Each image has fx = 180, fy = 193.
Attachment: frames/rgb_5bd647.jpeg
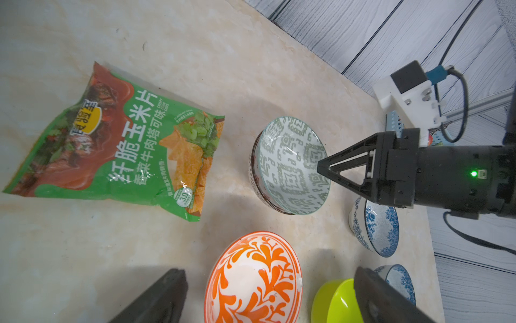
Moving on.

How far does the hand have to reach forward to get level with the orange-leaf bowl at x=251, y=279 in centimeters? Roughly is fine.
Approximately 8 cm

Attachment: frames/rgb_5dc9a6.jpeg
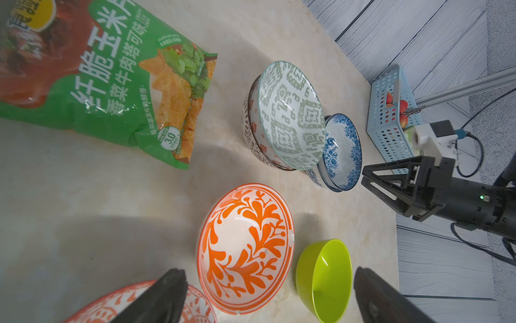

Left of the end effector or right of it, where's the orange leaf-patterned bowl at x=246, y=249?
Left

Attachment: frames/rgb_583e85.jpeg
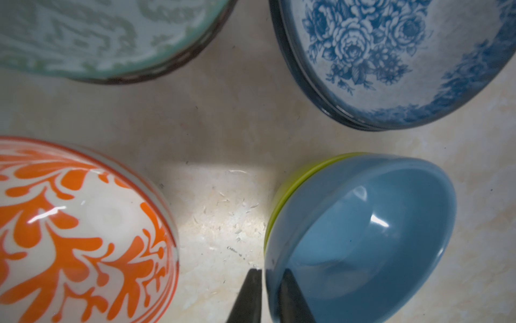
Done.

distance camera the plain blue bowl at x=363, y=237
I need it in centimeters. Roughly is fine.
Approximately 14 cm

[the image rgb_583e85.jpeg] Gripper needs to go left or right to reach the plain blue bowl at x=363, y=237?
Right

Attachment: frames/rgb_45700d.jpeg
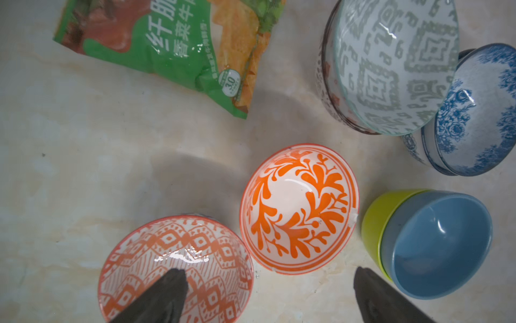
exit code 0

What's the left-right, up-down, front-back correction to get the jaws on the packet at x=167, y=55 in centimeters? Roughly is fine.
Left by 7 cm, up by 10 cm and forward by 10 cm

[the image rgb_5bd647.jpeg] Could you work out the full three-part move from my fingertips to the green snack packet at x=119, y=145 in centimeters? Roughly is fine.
Left by 13 cm, up by 3 cm and forward by 9 cm

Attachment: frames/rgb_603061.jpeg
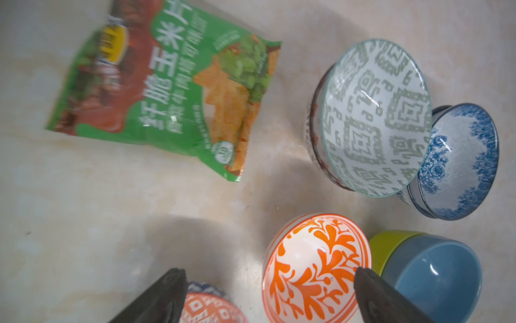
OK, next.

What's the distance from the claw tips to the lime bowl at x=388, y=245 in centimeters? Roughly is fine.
Approximately 18 cm

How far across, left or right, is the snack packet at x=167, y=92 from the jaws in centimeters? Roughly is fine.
Left by 7 cm

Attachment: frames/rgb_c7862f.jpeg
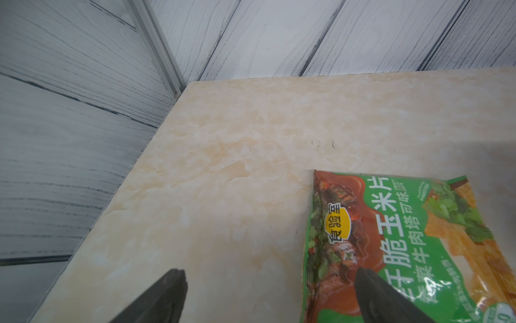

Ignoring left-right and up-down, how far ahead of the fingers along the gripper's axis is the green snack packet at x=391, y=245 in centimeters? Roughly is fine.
Approximately 3 cm

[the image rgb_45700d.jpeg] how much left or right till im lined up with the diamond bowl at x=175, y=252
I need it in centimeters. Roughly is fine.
Left by 9 cm

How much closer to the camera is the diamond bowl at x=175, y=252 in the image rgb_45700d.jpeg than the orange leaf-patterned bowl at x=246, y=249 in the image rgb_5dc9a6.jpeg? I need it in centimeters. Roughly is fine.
3 cm

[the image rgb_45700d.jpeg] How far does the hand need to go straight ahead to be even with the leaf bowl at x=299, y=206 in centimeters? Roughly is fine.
Approximately 10 cm

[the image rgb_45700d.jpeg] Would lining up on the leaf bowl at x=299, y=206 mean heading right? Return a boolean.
True

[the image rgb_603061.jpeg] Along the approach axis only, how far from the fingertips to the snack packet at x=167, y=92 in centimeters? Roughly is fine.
Approximately 8 cm

